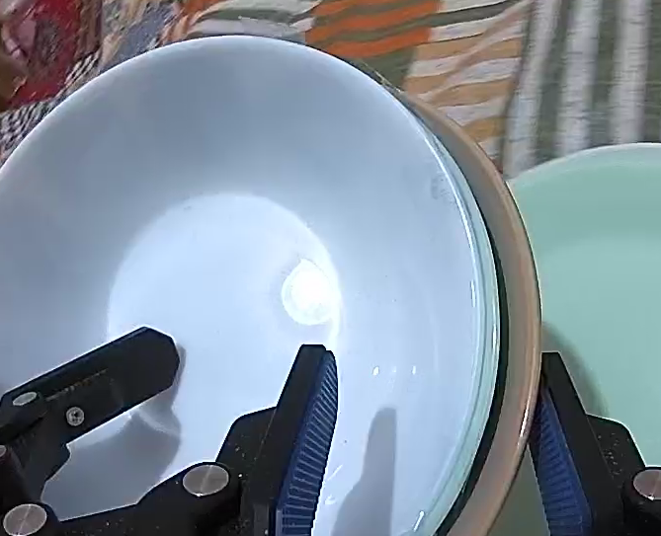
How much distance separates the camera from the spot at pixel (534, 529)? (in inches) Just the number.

7.2

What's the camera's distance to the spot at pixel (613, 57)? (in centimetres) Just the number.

23.8

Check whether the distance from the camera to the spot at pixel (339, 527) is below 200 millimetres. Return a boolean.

True

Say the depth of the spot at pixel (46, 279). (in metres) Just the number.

0.168

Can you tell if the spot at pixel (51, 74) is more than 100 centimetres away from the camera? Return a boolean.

False

